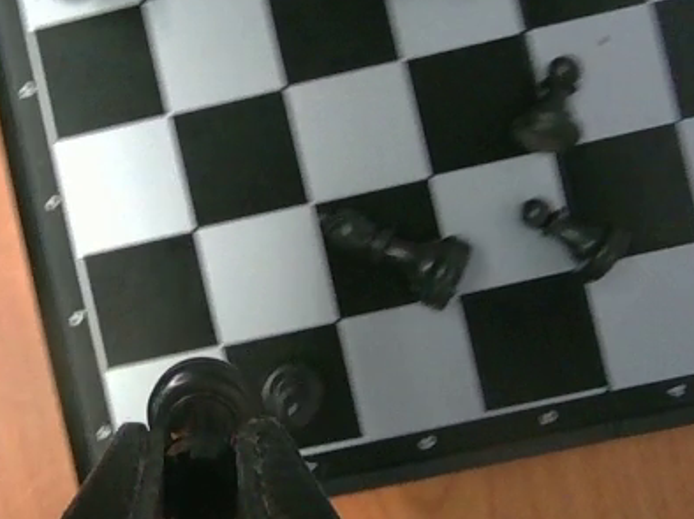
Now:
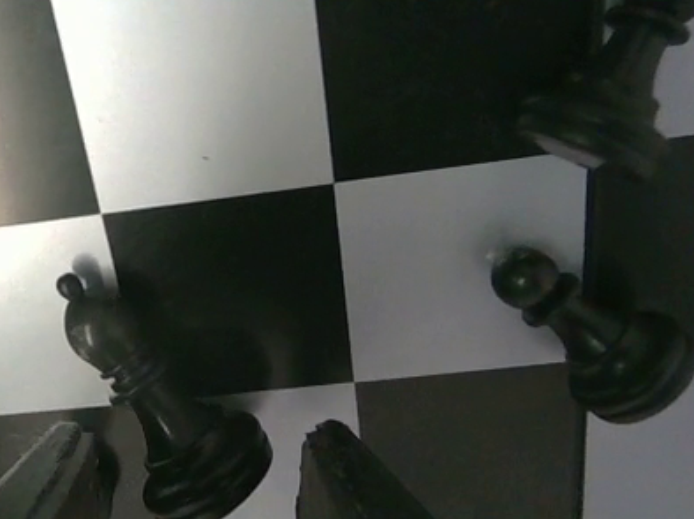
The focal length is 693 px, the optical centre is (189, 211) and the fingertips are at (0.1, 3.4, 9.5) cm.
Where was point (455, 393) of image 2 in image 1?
[517, 296]
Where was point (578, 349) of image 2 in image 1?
[576, 250]
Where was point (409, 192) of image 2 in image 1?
[468, 178]
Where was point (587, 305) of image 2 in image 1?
[571, 223]
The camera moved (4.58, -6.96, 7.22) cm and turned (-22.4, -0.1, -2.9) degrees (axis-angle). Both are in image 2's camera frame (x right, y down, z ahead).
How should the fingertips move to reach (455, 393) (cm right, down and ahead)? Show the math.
In image 1: (517, 296)
Lens distortion: small
With the camera's turn undone = (517, 296) rotated by (22.4, 0.1, 2.9) degrees = (529, 38)
Shift in y = 38 - 393 = -355 px
Pixels from centre = 38 - 211 = -173 px
Depth = (focal length * move down - pixels from centre * move ahead) / shift = (693 * (-6.96) - (-173) * 7.22) / (-355) = (-4823.28 - (-1249.06)) / (-355) = -3574.22 / (-355) = 10.1 cm
Right of the camera = (x - centre x) * depth / focal length = (455 - 189) * 10.1 / 693 = 3.9 cm
Down from the camera = (y - centre y) * depth / focal length = (393 - 211) * 10.1 / 693 = 2.7 cm
From the fingertips = (right, down, depth) - fingertips = (3.9, 2.7, 10.1) - (0.1, 3.4, 9.5) = (3.8, -0.7, 0.6) cm
Between the fingers? maybe
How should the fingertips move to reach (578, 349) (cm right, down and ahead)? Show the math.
In image 1: (576, 250)
Lens distortion: small
With the camera's turn undone = (576, 250) rotated by (22.4, 0.1, 2.9) degrees = (602, -9)
Shift in y = -9 - 349 = -358 px
Pixels from centre = -9 - 211 = -220 px
Depth = (focal length * move down - pixels from centre * move ahead) / shift = (693 * (-6.96) - (-220) * 7.22) / (-358) = (-4823.28 - (-1588.4)) / (-358) = -3234.88 / (-358) = 9.0 cm
Right of the camera = (x - centre x) * depth / focal length = (578 - 189) * 9.0 / 693 = 5.1 cm
Down from the camera = (y - centre y) * depth / focal length = (349 - 211) * 9.0 / 693 = 1.8 cm
From the fingertips = (right, down, depth) - fingertips = (5.1, 1.8, 9.0) - (0.1, 3.4, 9.5) = (5.0, -1.6, -0.5) cm
Between the fingers? no
